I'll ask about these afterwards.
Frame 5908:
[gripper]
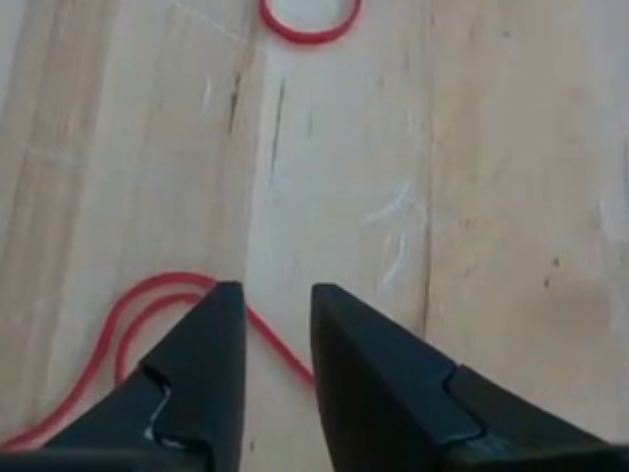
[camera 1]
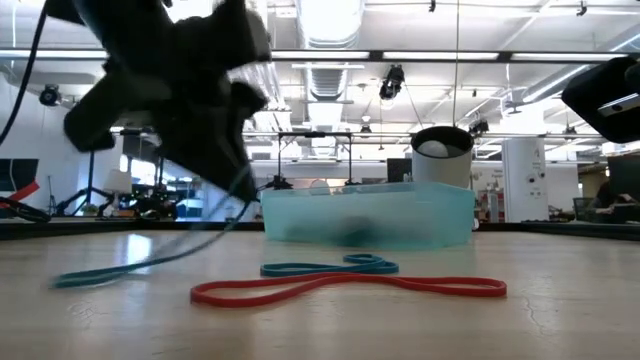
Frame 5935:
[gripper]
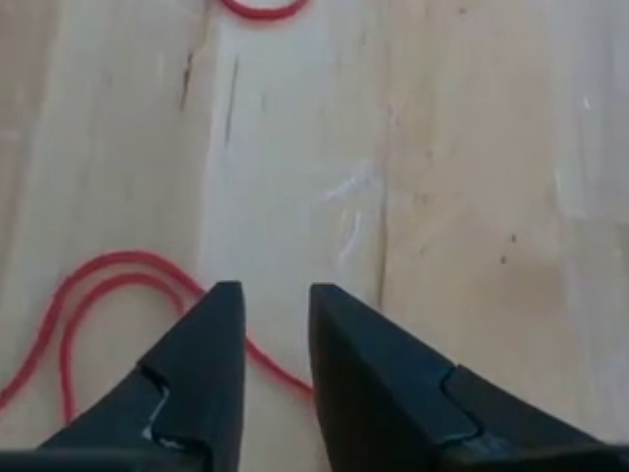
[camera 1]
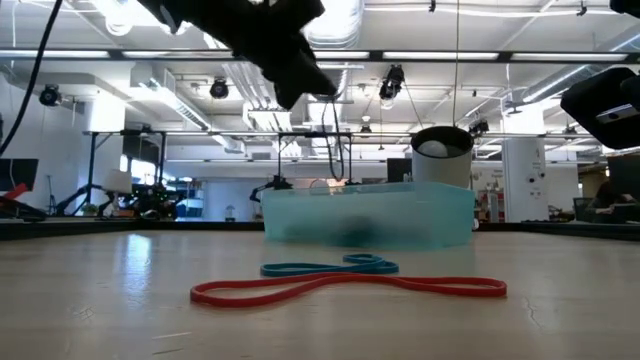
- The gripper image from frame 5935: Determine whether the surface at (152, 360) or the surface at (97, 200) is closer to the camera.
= surface at (152, 360)
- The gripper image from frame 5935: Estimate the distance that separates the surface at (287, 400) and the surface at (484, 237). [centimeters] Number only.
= 6.3
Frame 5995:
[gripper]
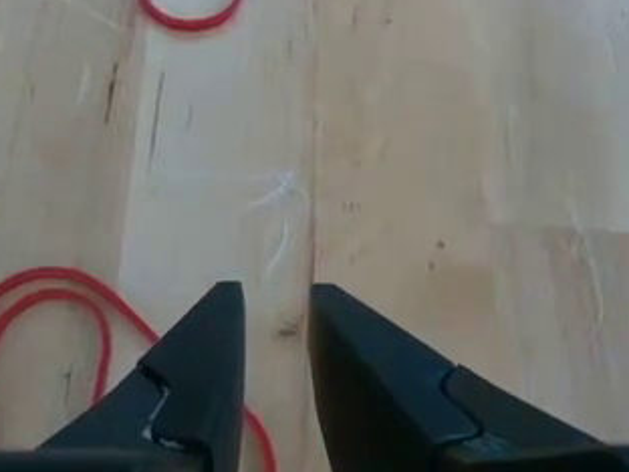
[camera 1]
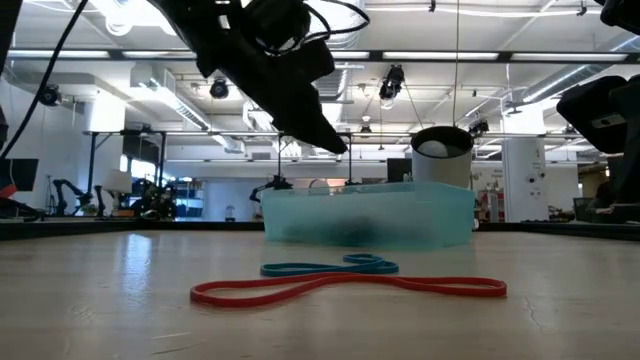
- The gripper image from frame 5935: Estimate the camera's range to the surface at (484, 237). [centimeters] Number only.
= 16.9
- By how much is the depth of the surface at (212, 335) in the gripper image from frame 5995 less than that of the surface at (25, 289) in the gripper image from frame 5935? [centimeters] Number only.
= 6.4
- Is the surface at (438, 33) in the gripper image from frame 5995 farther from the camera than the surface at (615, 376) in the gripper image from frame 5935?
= yes
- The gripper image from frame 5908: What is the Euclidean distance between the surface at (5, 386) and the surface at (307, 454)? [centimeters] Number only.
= 7.2
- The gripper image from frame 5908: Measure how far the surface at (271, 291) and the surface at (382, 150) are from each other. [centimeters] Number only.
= 4.8
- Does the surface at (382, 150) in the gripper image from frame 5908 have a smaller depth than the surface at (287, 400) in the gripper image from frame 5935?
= no
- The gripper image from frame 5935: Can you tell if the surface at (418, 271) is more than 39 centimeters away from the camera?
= no
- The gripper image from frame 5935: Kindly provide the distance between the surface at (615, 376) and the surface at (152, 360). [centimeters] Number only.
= 12.6
